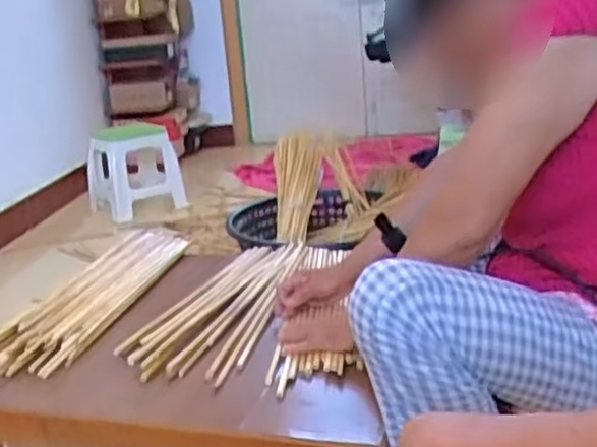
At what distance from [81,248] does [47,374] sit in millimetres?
1389

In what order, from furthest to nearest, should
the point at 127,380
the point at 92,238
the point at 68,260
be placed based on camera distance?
the point at 92,238 → the point at 68,260 → the point at 127,380

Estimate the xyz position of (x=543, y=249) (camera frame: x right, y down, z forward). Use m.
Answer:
(0.315, 0.033, 0.996)

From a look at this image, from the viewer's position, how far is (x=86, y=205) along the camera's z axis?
2.783m

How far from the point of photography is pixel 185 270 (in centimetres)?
152.7

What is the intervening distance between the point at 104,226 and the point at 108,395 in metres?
1.665

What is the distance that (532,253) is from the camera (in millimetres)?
1016

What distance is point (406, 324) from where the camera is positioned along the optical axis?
0.839 m

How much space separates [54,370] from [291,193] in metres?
1.021

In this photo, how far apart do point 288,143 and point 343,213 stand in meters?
0.319

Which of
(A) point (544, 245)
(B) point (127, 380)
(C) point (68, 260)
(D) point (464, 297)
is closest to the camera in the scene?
(D) point (464, 297)

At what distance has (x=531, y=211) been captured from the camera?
3.191 feet

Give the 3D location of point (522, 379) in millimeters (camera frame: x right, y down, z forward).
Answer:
(258, 180, 893)

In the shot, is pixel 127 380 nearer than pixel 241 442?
No

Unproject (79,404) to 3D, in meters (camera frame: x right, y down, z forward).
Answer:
(-0.311, 0.258, 1.076)

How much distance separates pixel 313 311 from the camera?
4.093 feet

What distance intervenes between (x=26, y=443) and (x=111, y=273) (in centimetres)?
46.3

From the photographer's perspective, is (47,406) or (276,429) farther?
(47,406)

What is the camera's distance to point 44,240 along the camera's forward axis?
252.8 centimetres

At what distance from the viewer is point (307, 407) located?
100.5 centimetres

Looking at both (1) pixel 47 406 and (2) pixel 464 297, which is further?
(1) pixel 47 406

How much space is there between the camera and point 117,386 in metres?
1.098

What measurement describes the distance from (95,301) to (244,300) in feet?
0.862
